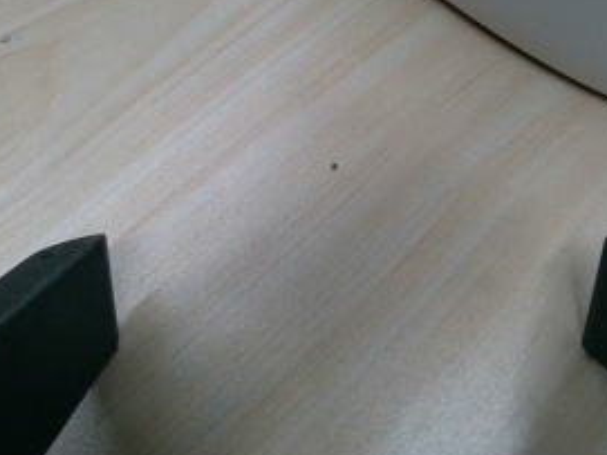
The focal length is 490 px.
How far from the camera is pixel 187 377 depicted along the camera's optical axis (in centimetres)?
9.7

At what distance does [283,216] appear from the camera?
4.40 inches

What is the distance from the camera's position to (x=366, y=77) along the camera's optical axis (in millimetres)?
129

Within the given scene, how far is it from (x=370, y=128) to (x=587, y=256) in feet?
0.19

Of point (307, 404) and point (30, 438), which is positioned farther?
point (307, 404)

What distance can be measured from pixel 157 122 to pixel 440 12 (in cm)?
8.6

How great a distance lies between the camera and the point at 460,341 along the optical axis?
0.10 meters

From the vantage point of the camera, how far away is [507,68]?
0.428ft

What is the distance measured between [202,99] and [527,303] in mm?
92

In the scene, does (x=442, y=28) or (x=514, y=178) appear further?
(x=442, y=28)

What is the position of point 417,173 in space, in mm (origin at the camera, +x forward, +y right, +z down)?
(116, 27, -13)

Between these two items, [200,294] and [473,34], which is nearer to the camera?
[200,294]

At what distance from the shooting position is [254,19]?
0.14 m

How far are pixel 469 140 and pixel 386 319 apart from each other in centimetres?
5.1

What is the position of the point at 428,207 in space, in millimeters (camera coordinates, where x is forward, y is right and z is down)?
(112, 29, -5)

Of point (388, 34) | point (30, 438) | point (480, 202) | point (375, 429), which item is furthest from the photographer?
point (388, 34)

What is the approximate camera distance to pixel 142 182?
0.12 m

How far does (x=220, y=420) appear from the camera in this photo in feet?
0.31

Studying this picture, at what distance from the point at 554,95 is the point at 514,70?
0.041 feet

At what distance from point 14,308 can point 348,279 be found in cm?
6.4

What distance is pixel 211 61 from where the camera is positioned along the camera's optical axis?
13.2 cm

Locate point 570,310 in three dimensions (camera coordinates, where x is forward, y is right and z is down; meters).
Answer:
(0.102, 0.056, 0.017)

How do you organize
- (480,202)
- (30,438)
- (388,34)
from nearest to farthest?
(30,438)
(480,202)
(388,34)
